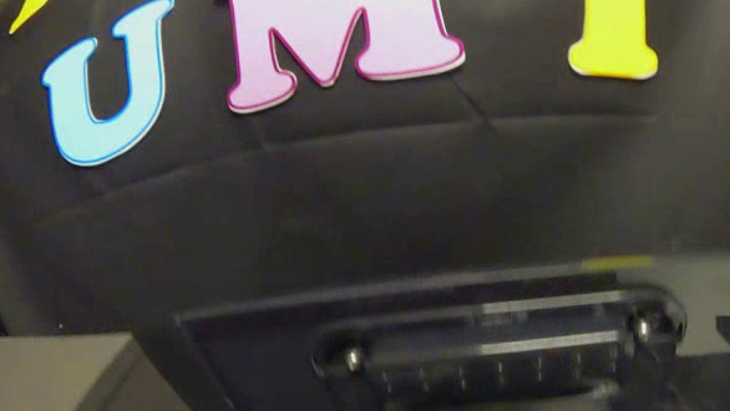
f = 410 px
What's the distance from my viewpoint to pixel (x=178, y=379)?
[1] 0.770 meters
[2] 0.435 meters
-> 1
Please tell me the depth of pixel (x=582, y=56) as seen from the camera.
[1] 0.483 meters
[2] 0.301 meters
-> 1
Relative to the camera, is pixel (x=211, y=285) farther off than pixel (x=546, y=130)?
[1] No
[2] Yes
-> 2
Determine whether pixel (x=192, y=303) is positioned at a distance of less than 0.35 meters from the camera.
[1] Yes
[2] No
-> 2
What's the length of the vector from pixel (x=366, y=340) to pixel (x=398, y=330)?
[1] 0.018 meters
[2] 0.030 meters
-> 1
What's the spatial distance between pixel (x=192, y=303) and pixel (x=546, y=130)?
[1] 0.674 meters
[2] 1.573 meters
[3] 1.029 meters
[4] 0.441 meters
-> 1
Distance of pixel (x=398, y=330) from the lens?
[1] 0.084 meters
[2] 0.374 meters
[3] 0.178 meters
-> 3
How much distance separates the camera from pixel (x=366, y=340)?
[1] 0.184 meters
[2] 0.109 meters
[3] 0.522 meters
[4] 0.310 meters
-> 1
